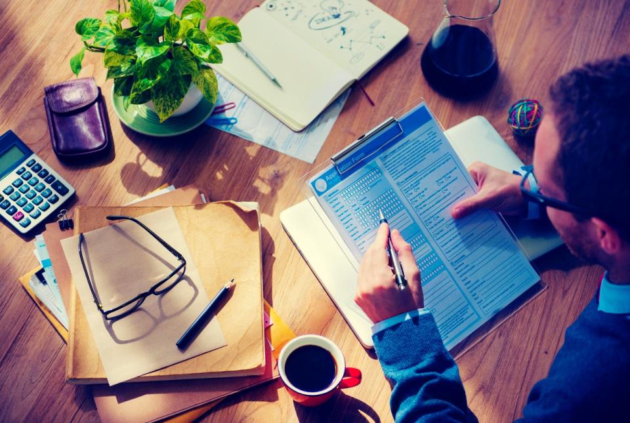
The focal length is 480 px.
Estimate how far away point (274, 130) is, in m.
1.019
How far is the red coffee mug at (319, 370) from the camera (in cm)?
77.3
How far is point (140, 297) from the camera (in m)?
0.836
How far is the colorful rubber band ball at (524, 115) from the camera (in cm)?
97.8
